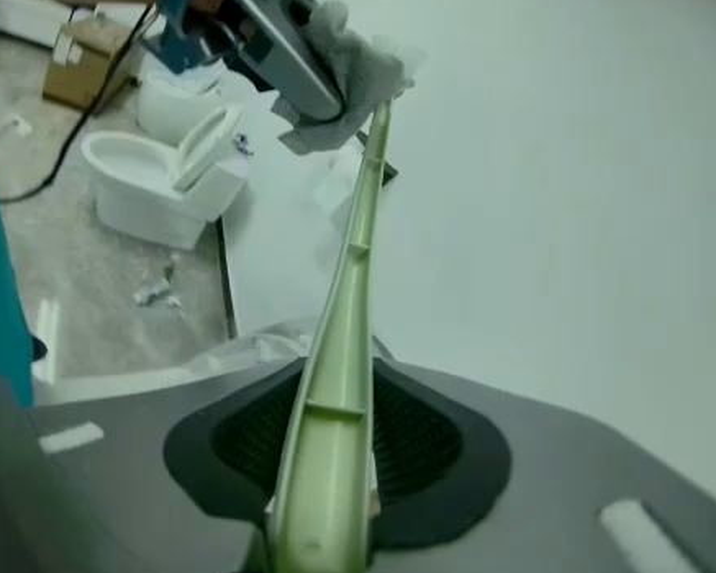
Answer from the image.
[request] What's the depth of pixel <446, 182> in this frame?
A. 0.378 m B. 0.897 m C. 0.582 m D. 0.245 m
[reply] C.
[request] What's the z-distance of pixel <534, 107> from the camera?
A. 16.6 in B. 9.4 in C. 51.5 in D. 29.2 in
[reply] A.
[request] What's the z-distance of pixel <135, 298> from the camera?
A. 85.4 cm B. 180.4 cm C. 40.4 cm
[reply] A.
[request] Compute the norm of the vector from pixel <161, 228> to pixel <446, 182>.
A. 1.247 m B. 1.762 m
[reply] A.
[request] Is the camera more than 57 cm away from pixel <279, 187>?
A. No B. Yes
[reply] B.
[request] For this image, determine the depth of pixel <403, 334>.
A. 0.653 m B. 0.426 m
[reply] A.
